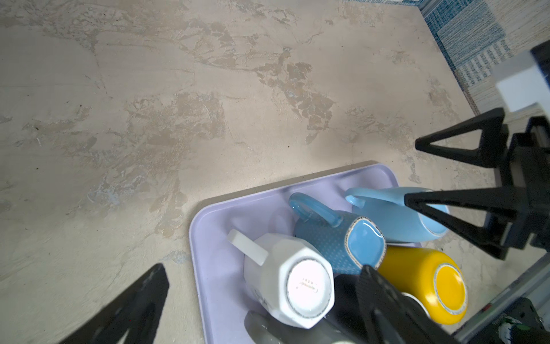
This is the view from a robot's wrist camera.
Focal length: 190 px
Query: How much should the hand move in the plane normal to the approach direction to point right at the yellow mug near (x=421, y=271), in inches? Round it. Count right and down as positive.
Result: 8, 5
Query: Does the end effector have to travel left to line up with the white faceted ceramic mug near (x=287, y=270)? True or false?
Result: False.
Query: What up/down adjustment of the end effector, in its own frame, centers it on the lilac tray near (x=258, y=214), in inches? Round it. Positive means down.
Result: 4
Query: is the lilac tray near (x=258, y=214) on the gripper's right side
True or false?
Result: False.
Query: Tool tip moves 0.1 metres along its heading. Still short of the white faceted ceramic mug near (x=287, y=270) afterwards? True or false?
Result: False.
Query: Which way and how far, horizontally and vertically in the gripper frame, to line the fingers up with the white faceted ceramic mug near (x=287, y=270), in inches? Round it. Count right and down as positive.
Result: 1, 3
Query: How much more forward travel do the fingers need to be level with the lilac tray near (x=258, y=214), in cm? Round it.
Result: 17
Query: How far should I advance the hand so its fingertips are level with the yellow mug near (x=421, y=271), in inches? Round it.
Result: 4
